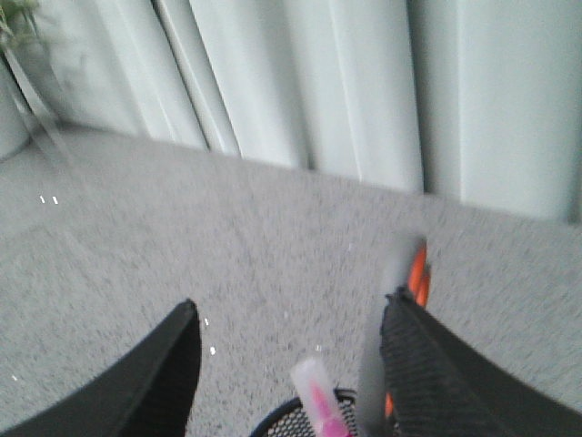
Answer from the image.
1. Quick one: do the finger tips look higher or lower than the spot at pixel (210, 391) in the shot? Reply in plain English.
The finger tips are higher in the shot.
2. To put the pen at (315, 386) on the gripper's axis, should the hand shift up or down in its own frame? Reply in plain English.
To aim directly at the pen at (315, 386), the end effector must shift, in its own frame, down.
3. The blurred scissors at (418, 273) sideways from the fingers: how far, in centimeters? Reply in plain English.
The lateral offset of the blurred scissors at (418, 273) from the gripper fingertips is 4.6 cm to the right.
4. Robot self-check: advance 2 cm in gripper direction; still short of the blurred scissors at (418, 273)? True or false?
true
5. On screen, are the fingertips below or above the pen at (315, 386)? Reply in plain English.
The fingertips appear above the pen at (315, 386) in the image.
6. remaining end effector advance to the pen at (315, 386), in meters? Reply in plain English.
The along-axis distance from the fingertips to the pen at (315, 386) works out to 0.064 m.
